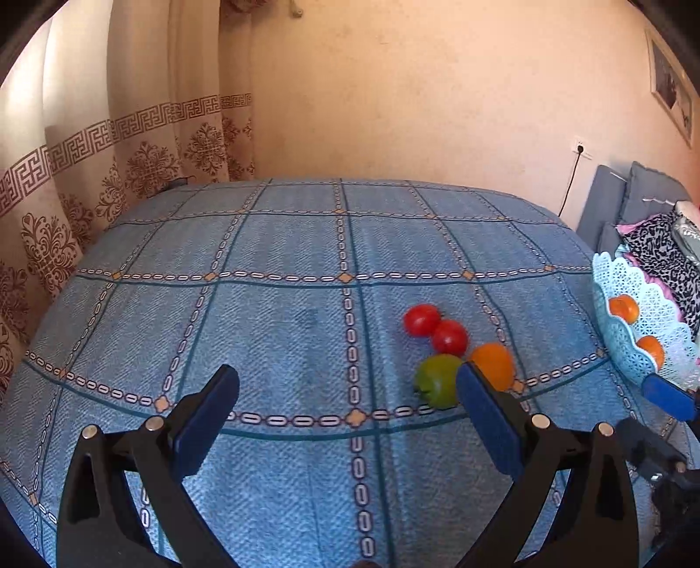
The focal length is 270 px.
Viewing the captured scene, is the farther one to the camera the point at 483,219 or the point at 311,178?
the point at 311,178

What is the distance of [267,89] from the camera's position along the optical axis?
772 millimetres

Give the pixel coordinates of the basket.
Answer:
(656, 305)

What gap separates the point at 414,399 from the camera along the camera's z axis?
0.161 meters

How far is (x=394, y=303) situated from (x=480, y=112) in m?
1.061

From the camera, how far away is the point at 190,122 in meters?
0.491

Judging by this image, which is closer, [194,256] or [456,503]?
[456,503]

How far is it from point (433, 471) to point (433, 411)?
4.1cm

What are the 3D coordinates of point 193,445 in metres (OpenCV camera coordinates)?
(-0.049, 0.049, 0.064)

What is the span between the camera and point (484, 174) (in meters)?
0.994

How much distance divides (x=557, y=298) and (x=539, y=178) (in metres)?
1.141

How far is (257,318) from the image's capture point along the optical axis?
0.666 ft

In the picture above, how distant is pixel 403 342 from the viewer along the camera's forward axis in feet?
0.642

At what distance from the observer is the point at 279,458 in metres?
0.128

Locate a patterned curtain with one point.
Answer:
(66, 196)

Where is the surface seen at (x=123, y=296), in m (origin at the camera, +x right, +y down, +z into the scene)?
(-0.225, 0.007, 0.202)

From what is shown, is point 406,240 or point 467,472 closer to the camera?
point 467,472

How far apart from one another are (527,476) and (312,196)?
1.311 feet

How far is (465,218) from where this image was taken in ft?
1.182

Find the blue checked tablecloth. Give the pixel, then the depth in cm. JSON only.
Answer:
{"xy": [285, 314], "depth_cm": 21.0}

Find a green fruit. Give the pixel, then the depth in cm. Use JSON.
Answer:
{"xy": [438, 380], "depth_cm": 14.6}
